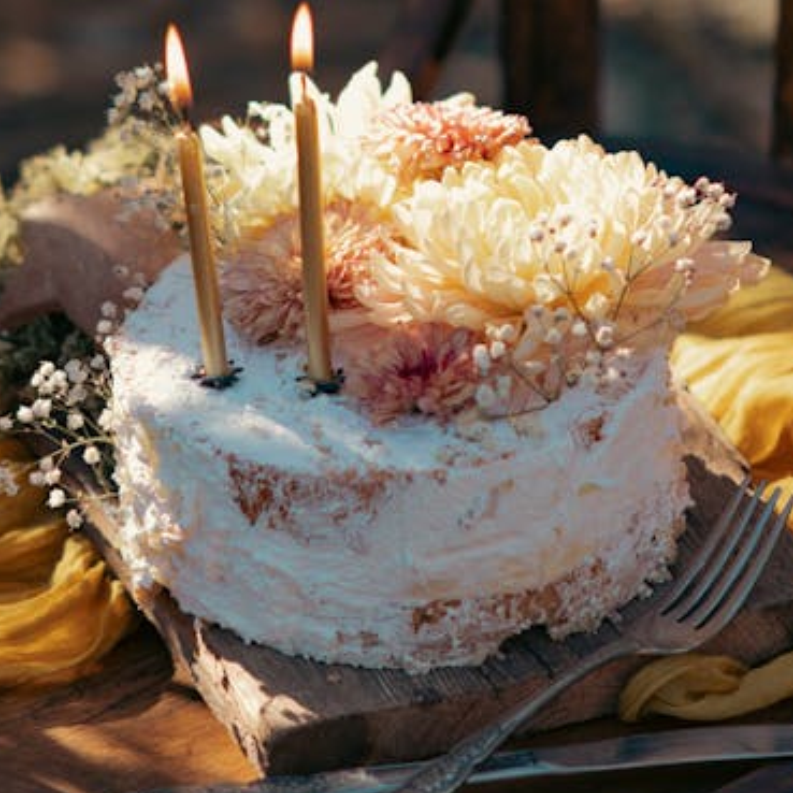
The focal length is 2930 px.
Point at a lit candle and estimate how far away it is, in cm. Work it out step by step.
Location: (310, 205)
Endpoints: (301, 7), (323, 385)
Span in pixels = √((323 - 301)² + (385 - 7)²) = 379 px
Actual span ≈ 9.9 cm
Distance from the camera = focal length · actual span / span in pixels = 2930 · 9.9 / 379 = 76.5 cm
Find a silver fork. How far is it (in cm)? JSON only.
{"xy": [641, 635], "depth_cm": 79.3}
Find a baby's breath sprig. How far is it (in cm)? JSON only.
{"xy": [65, 420], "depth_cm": 89.9}
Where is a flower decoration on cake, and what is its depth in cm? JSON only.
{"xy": [400, 246], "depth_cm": 81.3}
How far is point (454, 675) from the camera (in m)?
0.782
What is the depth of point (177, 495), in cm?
79.3
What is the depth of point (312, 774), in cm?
76.5
